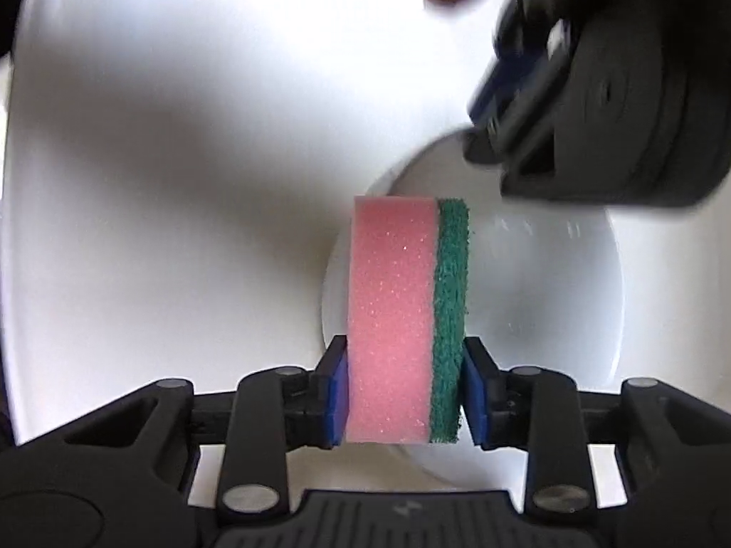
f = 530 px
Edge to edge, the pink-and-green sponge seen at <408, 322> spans 3 centimeters.
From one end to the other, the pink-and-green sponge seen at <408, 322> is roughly 6 centimeters.
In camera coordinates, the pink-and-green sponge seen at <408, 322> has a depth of 12 centimeters.
